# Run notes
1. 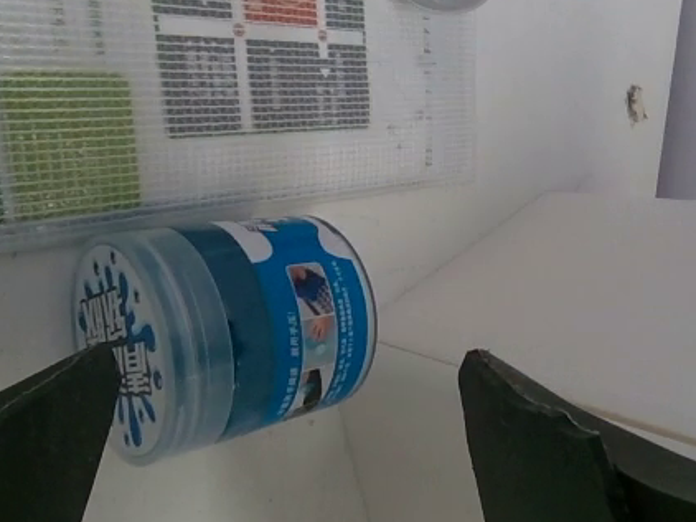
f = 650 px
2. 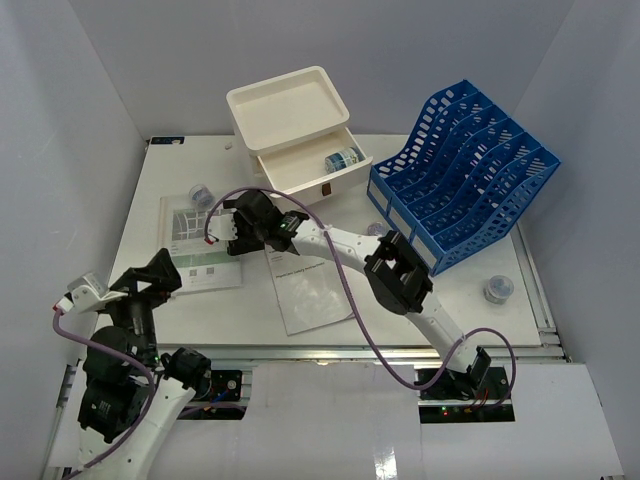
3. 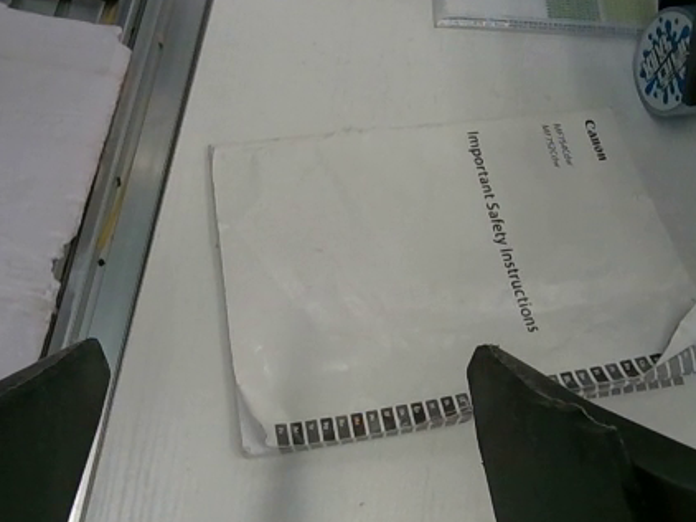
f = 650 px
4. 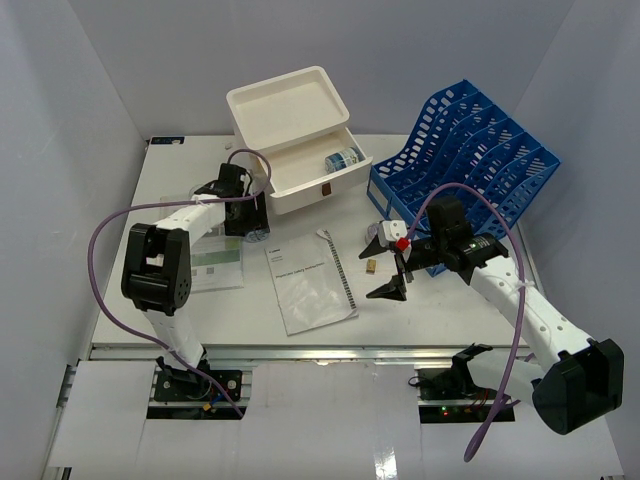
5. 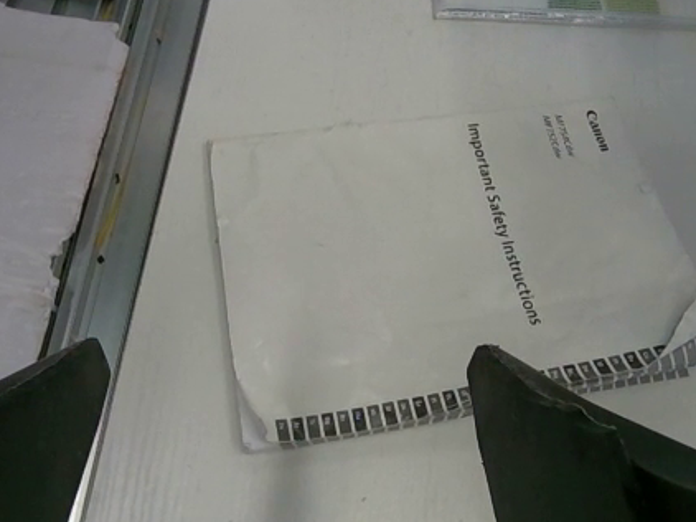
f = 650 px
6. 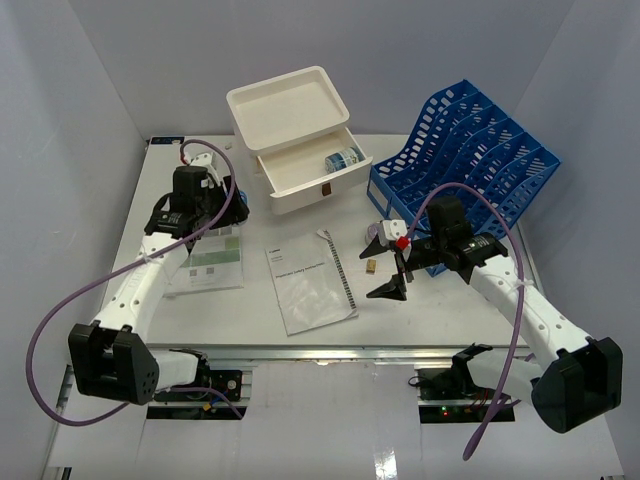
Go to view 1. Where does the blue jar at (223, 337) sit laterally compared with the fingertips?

left 0.017 m

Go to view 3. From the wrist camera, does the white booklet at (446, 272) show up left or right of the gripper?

right

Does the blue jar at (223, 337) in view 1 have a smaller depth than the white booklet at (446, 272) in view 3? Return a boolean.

true

